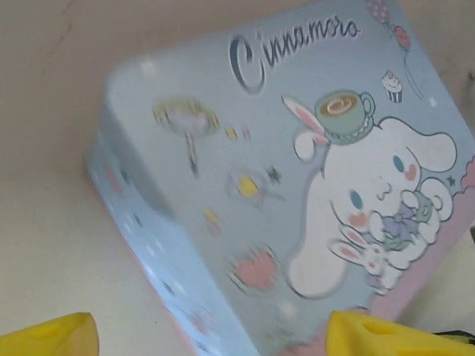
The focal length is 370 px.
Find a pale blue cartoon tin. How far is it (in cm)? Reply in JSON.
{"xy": [288, 167], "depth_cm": 13.5}
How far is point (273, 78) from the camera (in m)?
0.14
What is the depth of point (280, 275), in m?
0.12
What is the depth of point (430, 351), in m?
0.07
